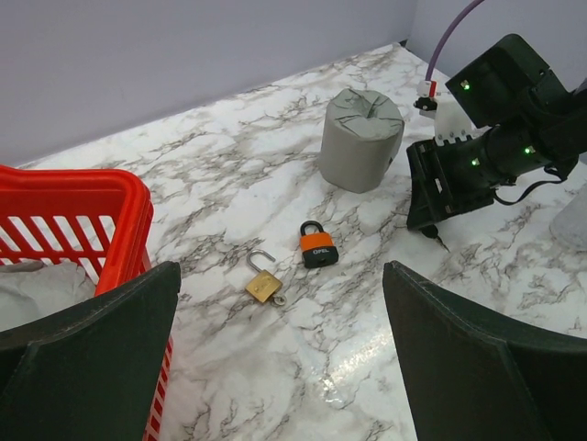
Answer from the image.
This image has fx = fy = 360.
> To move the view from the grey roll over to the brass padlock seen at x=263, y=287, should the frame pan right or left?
Left
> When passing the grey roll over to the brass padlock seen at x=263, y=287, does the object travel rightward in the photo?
No
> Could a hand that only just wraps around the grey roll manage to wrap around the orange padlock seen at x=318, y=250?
Yes
